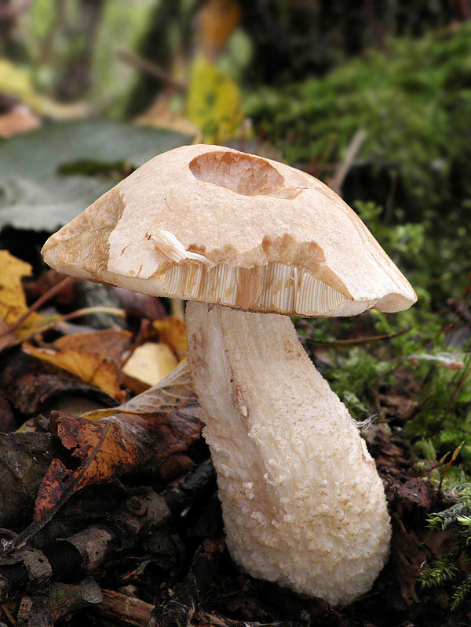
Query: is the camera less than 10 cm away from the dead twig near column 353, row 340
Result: No
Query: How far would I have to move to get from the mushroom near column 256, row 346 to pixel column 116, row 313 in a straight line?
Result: About 9.9 cm
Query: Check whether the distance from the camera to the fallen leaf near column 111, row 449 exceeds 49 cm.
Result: No
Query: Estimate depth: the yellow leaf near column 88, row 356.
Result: About 23.7 cm
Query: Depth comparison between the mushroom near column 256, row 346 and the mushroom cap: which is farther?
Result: The mushroom
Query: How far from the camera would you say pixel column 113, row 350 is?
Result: About 25.5 cm
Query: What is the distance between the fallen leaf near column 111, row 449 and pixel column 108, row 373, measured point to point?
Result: About 4.5 cm
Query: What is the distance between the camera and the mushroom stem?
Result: About 19.2 cm
